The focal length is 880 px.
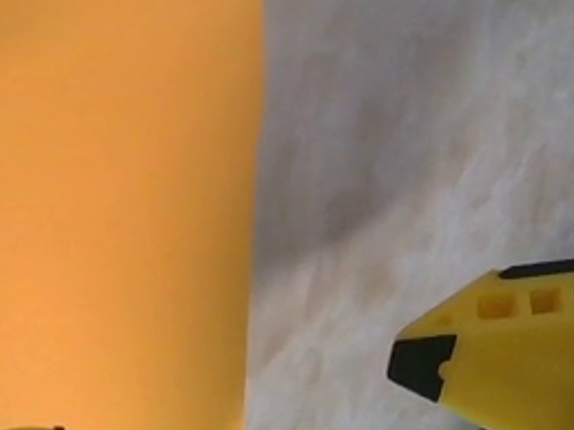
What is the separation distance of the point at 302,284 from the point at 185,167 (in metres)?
0.081

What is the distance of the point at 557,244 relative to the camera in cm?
51.2

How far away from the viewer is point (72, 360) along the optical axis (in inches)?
6.76

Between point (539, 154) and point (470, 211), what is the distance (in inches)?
3.27

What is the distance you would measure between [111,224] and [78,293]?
0.050 ft

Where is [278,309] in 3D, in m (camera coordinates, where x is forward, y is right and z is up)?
(0.253, -0.003, -0.027)

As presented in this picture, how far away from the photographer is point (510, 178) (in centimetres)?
41.1

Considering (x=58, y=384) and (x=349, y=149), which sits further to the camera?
(x=349, y=149)

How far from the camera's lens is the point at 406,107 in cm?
29.6

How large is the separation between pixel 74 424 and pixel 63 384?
1.0cm

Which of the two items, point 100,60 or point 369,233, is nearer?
point 100,60

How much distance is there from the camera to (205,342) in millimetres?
214

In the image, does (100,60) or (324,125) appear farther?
(324,125)

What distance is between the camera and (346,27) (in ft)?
0.813

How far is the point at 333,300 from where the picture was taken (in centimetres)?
28.4

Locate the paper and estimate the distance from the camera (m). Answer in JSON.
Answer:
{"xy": [54, 60], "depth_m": 0.150}

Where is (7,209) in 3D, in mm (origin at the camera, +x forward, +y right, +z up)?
(148, -49, 1)

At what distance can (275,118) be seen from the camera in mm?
228
